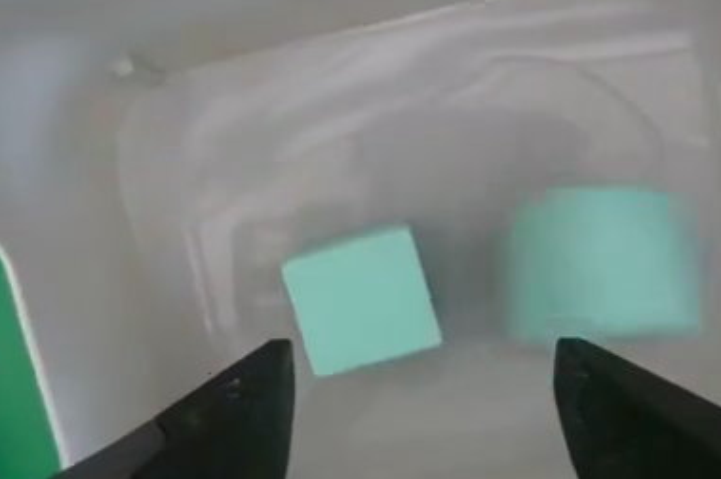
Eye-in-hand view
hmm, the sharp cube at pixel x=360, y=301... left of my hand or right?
Left.
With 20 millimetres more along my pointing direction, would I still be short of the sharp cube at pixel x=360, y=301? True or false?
True.
